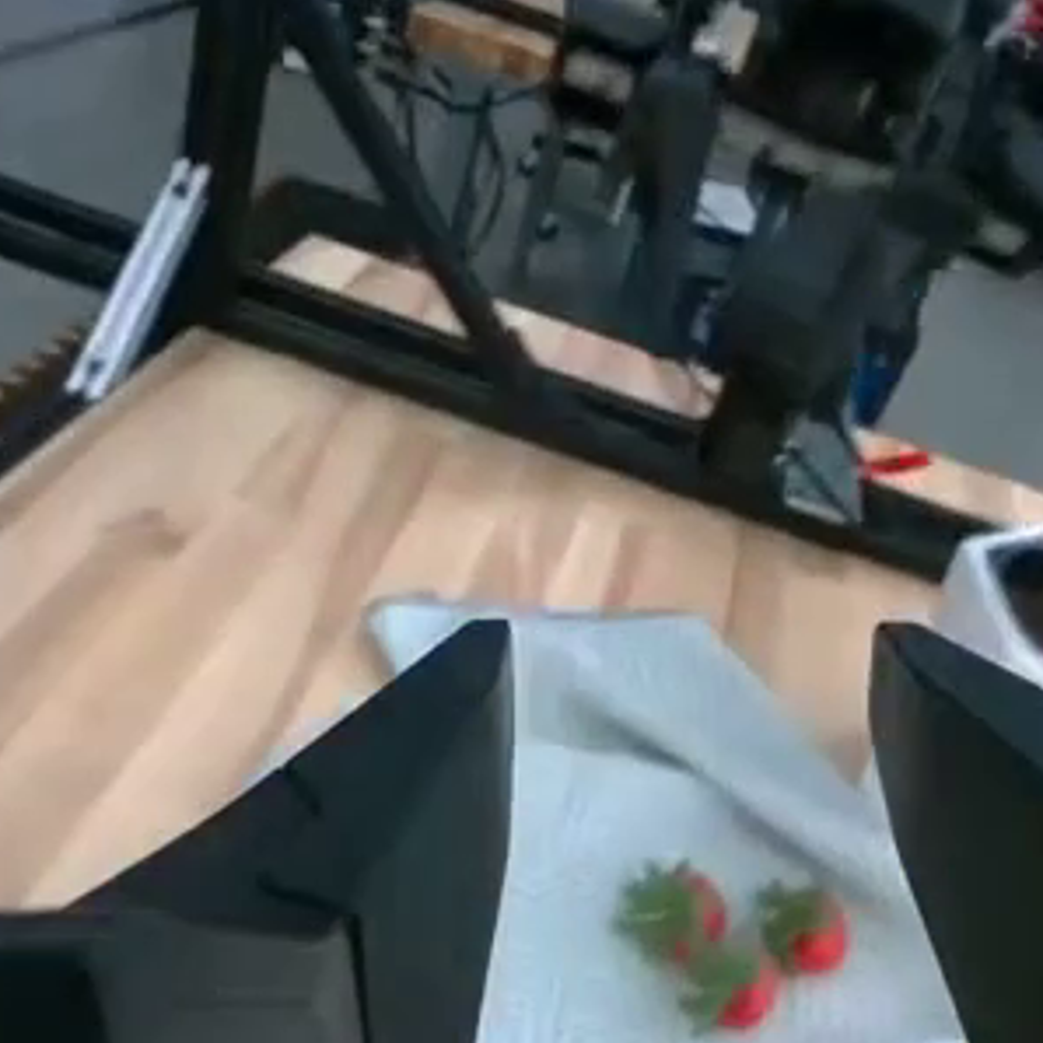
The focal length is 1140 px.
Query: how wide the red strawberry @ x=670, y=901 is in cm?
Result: 3.7
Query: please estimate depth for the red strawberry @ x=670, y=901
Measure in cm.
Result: 43.6
